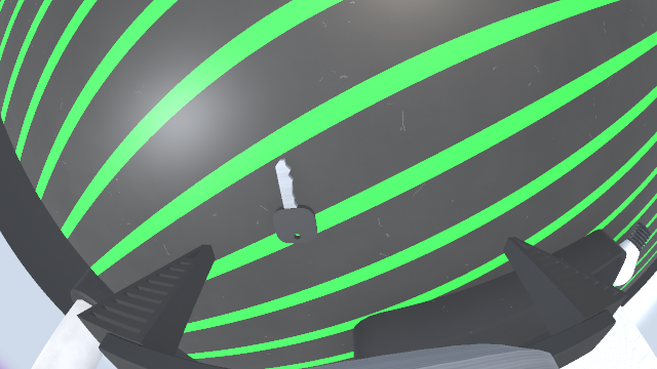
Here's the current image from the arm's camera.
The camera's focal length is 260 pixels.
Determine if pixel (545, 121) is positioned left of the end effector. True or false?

false

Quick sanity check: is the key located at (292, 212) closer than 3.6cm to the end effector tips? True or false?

false

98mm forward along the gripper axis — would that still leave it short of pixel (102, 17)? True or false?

false

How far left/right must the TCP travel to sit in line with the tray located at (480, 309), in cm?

right by 10.0cm

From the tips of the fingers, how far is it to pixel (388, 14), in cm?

10.5cm

